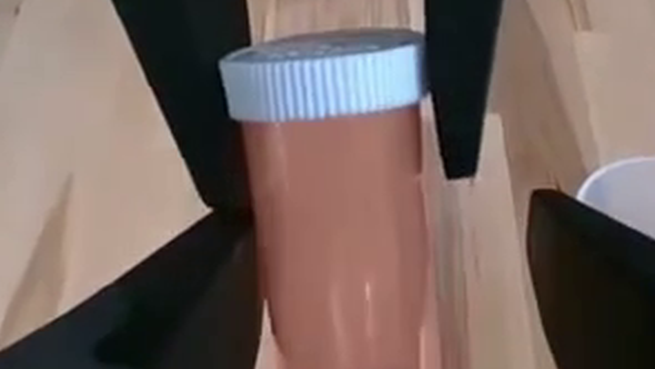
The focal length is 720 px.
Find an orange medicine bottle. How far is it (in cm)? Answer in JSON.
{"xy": [327, 92], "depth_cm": 8.3}
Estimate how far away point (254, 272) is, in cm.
9.3
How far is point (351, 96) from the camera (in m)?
0.083
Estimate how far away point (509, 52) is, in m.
0.394
